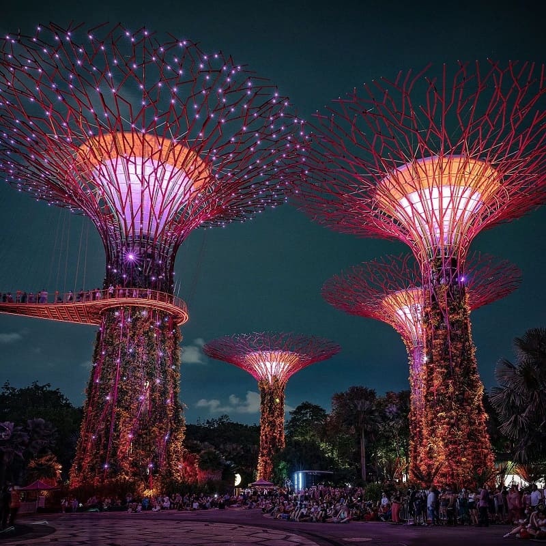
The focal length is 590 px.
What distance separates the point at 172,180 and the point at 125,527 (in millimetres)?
14733

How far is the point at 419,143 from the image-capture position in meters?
18.2

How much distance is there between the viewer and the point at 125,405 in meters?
25.2

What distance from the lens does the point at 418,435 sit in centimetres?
2414

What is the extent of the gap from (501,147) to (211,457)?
35.5 meters

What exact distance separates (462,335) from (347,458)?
1293 inches

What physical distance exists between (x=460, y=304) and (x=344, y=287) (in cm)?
1082

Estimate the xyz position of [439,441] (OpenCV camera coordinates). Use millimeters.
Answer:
(5143, 5227, 18125)

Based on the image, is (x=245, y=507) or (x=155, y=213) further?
(x=245, y=507)

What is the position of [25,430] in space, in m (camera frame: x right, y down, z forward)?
(-13.41, 8.53, 31.75)

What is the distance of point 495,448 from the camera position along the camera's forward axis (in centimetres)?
3728

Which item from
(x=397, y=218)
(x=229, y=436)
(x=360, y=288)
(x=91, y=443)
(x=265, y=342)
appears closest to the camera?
(x=397, y=218)

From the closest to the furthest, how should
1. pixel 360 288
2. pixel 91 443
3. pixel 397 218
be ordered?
pixel 397 218
pixel 91 443
pixel 360 288

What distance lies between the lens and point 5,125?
20.5 meters

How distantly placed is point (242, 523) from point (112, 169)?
14.9 metres

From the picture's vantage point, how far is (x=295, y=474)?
133 ft

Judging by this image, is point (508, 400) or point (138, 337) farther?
point (138, 337)

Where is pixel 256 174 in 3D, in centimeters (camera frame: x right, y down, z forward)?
(-70, -415, 2466)

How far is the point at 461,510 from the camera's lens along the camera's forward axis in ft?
54.7

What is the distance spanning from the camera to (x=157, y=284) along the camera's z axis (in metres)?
27.2

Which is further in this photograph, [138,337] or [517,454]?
[138,337]

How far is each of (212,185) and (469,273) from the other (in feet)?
40.0

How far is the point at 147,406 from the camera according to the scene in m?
25.7
